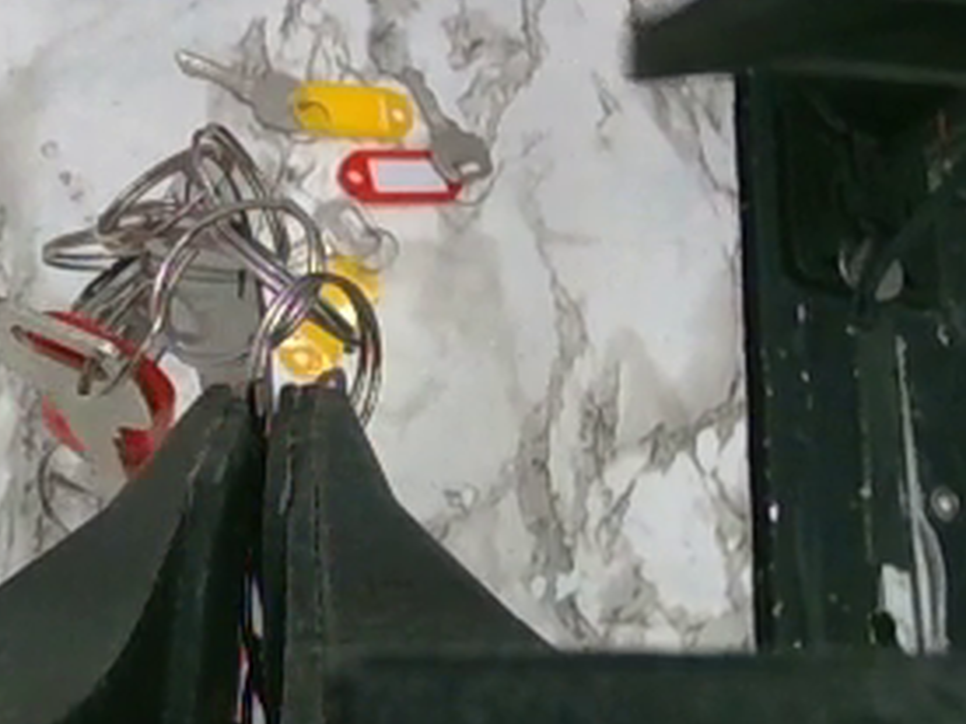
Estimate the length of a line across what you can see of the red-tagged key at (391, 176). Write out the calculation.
Physical span ~ 4.2 cm
Edge pixels: (341, 176), (449, 176)
Apparent span = 449 - 341 = 108 px
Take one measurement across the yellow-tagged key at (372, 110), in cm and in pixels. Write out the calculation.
Physical span ~ 4.7 cm
Edge pixels: (295, 110), (414, 110)
Apparent span = 414 - 295 = 119 px
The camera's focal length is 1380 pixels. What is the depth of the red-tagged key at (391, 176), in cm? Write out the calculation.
Depth = focal length * physical span / apparent span = 1380 * 4.2 / 108 = 53.7 cm
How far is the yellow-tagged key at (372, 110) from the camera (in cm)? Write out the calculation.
Depth = focal length * physical span / apparent span = 1380 * 4.7 / 119 = 54.5 cm
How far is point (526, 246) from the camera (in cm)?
51.9
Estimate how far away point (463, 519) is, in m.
0.466
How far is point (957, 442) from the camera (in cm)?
54.2
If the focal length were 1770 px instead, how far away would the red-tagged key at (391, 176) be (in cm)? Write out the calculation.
Depth = focal length * physical span / apparent span = 1770 * 4.2 / 108 = 68.8 cm
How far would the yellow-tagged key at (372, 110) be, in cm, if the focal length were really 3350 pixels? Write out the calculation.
Depth = focal length * physical span / apparent span = 3350 * 4.7 / 119 = 132.3 cm
